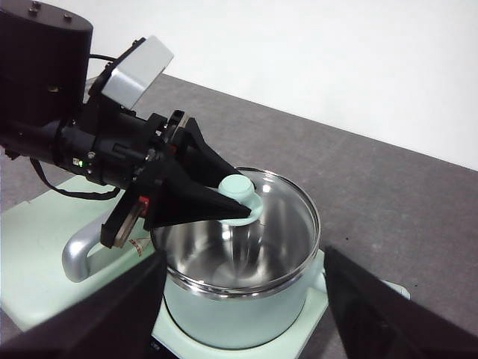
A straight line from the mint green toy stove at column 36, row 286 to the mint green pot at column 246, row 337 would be 20.1 centimeters long.
